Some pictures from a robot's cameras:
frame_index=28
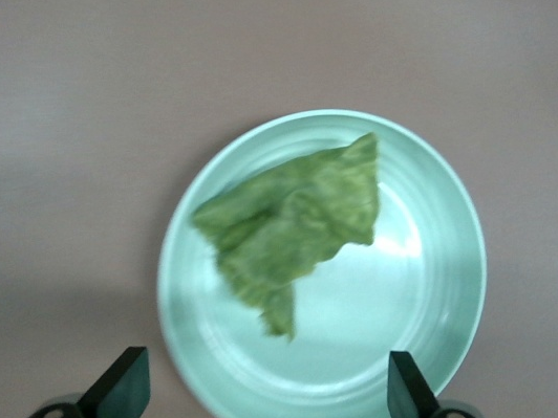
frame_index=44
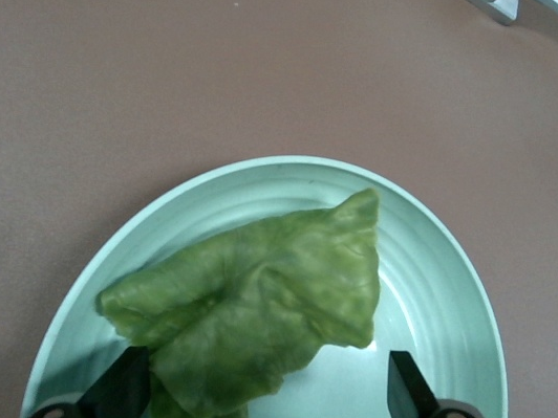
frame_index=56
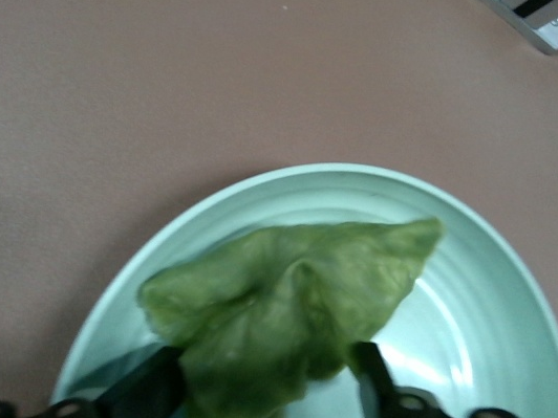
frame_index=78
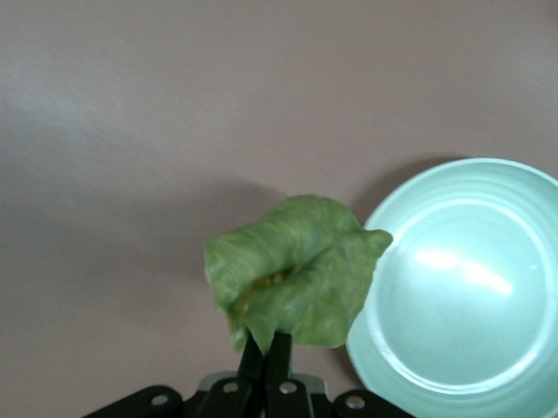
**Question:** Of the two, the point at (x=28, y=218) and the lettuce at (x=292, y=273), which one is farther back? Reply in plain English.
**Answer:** I think the point at (x=28, y=218).

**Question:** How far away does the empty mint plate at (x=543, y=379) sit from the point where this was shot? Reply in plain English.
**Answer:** Looks like 0.291 m.

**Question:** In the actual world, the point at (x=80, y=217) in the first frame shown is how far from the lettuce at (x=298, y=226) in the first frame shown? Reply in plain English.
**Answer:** Looks like 0.122 m.

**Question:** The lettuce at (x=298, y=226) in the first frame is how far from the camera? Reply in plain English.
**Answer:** 0.231 m or so.

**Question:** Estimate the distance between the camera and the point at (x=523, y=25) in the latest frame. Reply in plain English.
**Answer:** I'd say 0.304 m.

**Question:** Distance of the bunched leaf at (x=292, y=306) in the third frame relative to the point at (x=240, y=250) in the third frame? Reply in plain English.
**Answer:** That's roughly 0.026 m.

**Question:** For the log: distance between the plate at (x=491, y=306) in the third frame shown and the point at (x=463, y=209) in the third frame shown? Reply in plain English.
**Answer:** Somewhere around 0.049 m.

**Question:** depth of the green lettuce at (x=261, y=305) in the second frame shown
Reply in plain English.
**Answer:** Depth: 0.154 m.

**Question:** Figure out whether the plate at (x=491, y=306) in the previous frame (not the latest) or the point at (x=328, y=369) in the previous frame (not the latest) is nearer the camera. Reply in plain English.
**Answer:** The point at (x=328, y=369) in the previous frame (not the latest) is closer to the camera.

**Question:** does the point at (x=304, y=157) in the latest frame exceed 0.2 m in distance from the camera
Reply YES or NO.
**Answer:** YES

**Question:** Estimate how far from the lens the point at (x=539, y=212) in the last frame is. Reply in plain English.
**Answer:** 0.290 m.

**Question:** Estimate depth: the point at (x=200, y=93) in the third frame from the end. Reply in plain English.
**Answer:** 0.190 m.

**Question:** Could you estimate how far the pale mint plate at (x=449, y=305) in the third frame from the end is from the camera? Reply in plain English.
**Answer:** 0.197 m.

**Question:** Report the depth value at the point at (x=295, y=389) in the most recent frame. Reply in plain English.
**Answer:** The point at (x=295, y=389) in the most recent frame sits about 0.116 m away.

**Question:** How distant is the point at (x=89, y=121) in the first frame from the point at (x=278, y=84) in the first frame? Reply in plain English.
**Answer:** I'd say 0.112 m.

